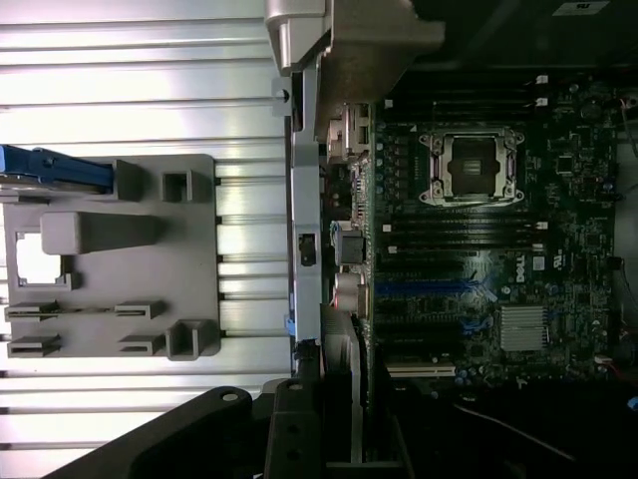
The front-to-back separation from the gpu at column 349, row 369 back to the motherboard at column 478, row 220 is 257 mm.
The range from the camera to the spot at pixel column 372, row 421 is 116 mm.
Of the spot at pixel column 571, row 40 and the spot at pixel column 81, row 433, the more remote from the camera is the spot at pixel column 81, row 433.
